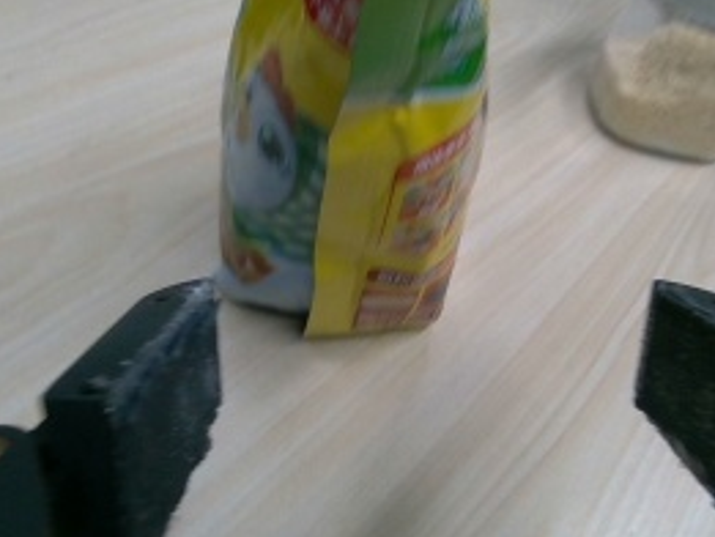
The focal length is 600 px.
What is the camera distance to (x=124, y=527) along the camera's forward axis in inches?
2.66

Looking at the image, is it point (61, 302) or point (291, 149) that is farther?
point (61, 302)

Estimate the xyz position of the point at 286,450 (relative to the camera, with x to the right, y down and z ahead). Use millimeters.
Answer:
(-20, 52, 171)

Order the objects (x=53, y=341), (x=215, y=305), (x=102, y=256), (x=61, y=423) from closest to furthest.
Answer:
(x=61, y=423) < (x=215, y=305) < (x=53, y=341) < (x=102, y=256)

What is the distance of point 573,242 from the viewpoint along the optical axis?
24.3 cm

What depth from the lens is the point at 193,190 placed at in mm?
233

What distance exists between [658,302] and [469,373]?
0.357 feet

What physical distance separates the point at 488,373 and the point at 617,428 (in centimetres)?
4.5

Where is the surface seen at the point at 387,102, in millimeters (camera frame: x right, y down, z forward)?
(6, -33, 119)

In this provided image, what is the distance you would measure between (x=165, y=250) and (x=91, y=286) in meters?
0.027

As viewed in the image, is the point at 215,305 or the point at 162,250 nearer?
the point at 215,305

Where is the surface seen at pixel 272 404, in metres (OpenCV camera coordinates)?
(-0.025, 0.041, 0.180)

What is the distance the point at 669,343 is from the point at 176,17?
0.993 ft

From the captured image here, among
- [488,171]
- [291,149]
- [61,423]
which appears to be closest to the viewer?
[61,423]

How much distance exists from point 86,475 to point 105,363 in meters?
0.013

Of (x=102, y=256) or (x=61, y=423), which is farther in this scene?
(x=102, y=256)

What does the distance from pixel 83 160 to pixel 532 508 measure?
205 millimetres

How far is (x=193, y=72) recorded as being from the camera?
0.284m

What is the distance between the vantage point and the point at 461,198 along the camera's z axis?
0.150 m

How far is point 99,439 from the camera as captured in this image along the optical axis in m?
0.065

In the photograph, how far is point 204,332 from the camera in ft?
0.291

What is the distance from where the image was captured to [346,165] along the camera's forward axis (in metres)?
0.130

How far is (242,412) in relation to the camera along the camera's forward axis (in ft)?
0.580
